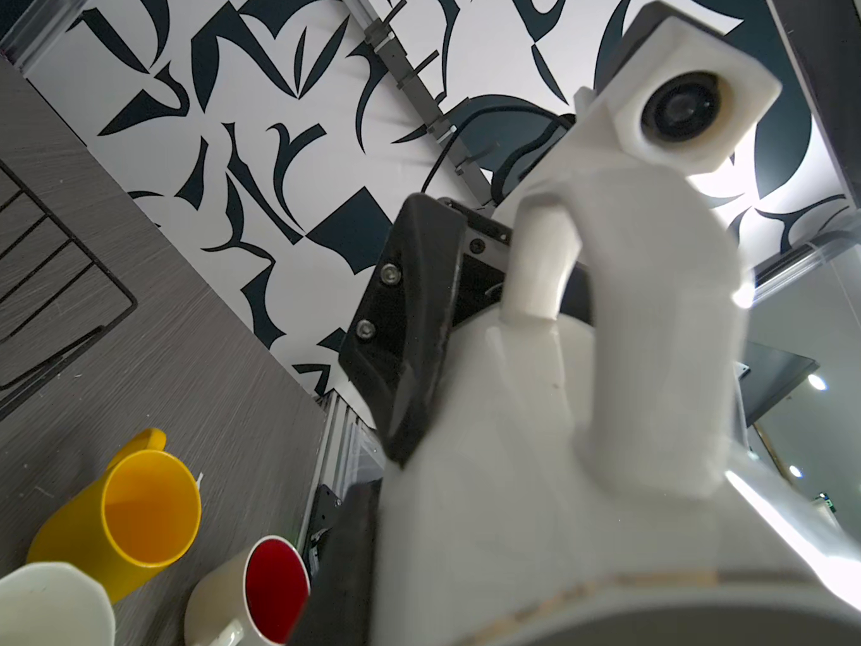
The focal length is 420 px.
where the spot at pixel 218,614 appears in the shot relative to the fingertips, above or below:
Below.
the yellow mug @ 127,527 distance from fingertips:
15.2 inches.
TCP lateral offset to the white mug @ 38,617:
Left 8.0 inches.
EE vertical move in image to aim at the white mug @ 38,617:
Down.
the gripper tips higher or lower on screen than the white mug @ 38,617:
Higher.
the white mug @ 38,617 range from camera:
9.7 inches.
